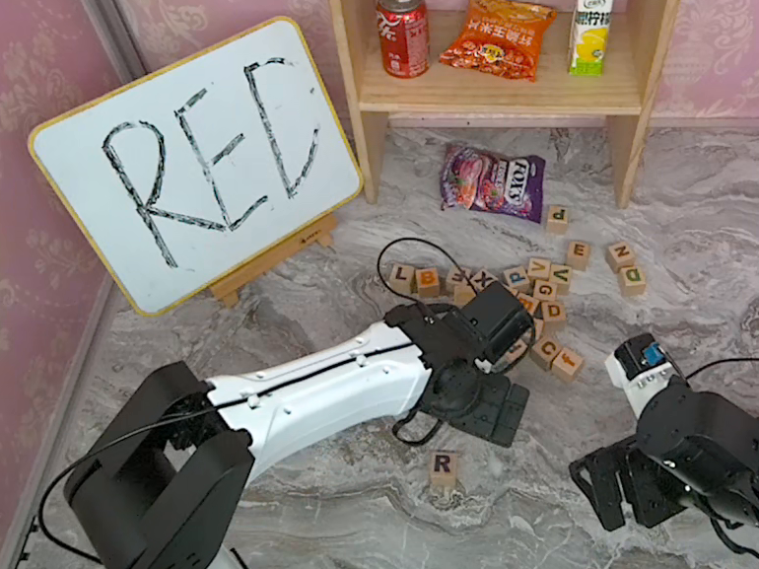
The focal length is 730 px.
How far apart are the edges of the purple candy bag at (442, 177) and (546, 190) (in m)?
0.16
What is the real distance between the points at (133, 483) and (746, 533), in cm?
66.6
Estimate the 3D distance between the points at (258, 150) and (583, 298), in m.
0.48
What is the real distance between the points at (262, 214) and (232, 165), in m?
0.08
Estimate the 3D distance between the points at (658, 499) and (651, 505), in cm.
0.9
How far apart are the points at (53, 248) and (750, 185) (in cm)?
101.2
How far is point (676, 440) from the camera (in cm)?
50.6
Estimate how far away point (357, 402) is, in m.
0.55
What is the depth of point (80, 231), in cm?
86.7
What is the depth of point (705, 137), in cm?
121.6
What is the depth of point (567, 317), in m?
0.98
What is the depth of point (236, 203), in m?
0.97
